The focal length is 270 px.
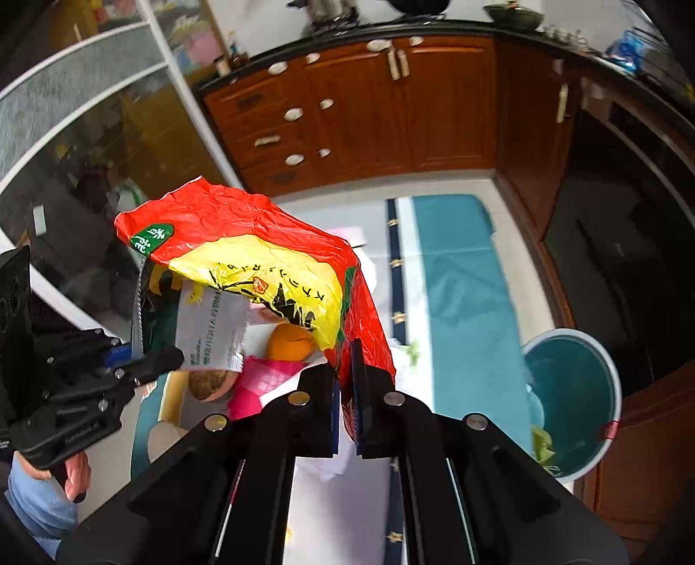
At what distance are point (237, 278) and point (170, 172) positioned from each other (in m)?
1.399

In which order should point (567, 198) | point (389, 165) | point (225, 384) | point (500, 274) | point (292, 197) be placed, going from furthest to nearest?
point (292, 197)
point (389, 165)
point (567, 198)
point (500, 274)
point (225, 384)

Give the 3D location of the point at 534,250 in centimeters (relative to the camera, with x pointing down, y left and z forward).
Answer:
(-11.2, -72.2, 81.9)

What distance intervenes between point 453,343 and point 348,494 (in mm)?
212

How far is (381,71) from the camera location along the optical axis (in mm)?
772

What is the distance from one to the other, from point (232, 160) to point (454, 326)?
48.85 inches

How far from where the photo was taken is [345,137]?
1038mm

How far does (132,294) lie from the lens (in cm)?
114.8

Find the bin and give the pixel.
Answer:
(608, 370)

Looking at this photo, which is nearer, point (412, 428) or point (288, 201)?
point (412, 428)

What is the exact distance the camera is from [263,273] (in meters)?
0.094

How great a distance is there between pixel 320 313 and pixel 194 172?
134.7 centimetres

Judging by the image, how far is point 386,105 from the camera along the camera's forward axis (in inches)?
35.24

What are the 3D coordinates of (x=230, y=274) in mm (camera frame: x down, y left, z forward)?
(-2, 41, 90)

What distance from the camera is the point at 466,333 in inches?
11.64

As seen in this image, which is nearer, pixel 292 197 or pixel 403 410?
pixel 403 410

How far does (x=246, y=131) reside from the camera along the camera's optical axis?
39.53 inches

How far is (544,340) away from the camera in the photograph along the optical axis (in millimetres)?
304
